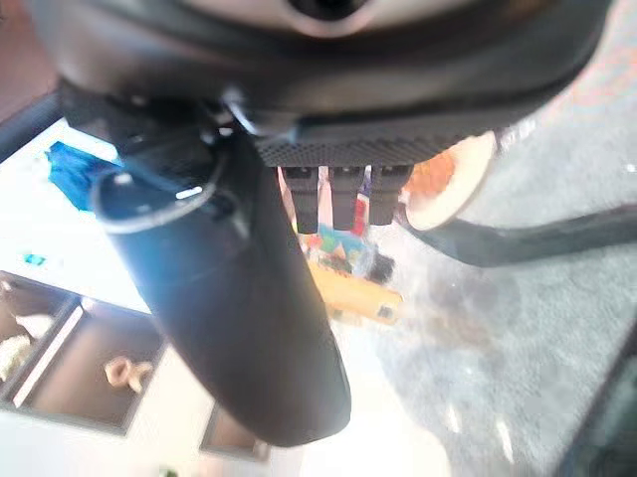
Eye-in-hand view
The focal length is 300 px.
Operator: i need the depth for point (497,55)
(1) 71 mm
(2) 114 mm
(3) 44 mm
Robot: (3)
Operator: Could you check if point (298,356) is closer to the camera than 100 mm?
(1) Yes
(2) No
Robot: (1)
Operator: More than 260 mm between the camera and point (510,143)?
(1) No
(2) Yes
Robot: (2)
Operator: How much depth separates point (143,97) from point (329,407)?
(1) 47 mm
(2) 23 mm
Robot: (1)
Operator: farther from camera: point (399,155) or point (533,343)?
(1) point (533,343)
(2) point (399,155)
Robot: (1)
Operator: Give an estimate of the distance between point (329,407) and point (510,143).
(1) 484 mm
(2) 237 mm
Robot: (1)
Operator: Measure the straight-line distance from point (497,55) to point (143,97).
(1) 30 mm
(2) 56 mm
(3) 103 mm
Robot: (2)
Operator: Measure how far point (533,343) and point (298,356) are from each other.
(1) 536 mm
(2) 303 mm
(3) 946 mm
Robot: (2)
